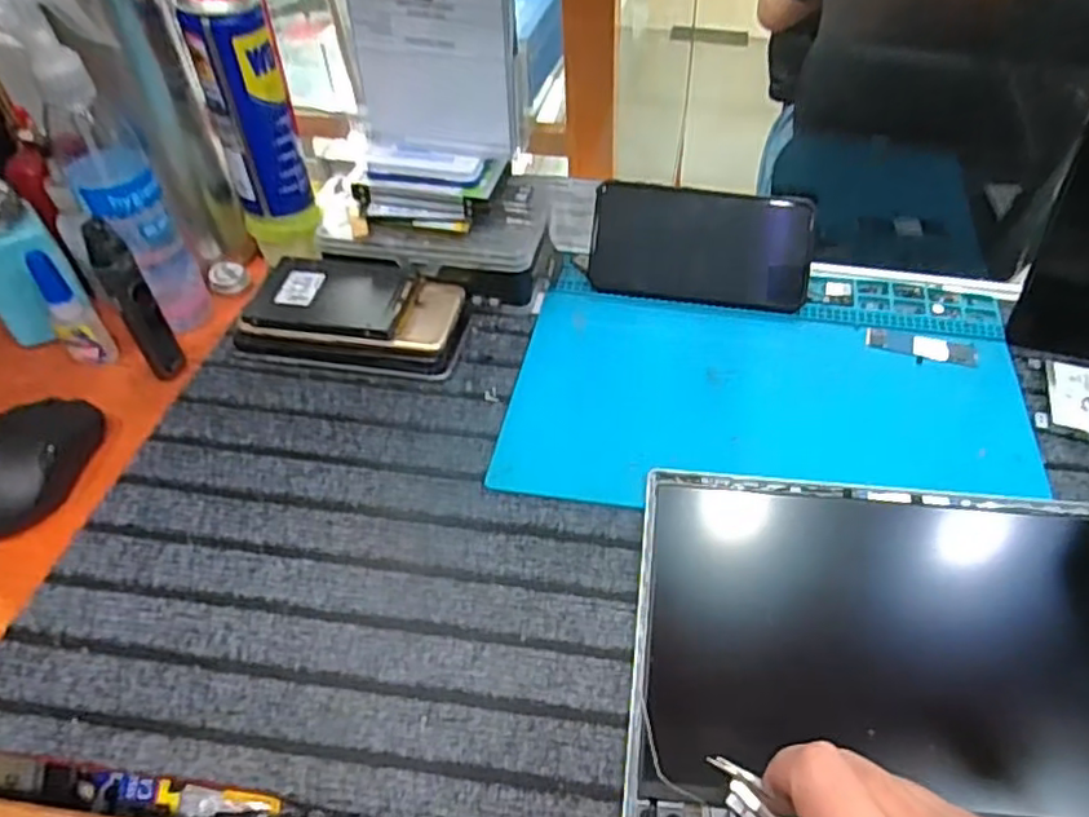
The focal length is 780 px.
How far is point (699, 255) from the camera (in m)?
0.559
